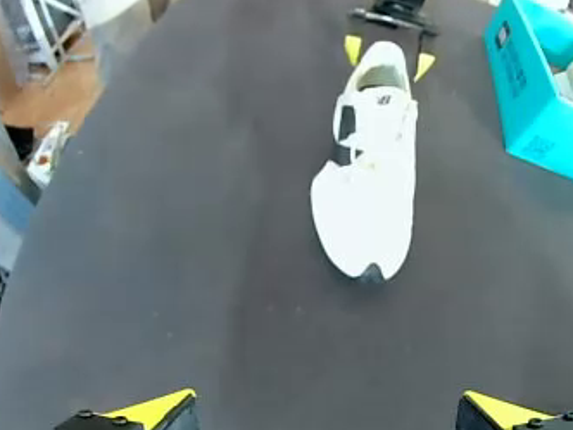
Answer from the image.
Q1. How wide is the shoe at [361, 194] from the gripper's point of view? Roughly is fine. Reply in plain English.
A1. To fit around the shoe at [361, 194], the fingers should spread 9 cm.

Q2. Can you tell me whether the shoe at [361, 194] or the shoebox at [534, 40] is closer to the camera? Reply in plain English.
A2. Out of the shoe at [361, 194] and the shoebox at [534, 40], closest to the camera is the shoe.

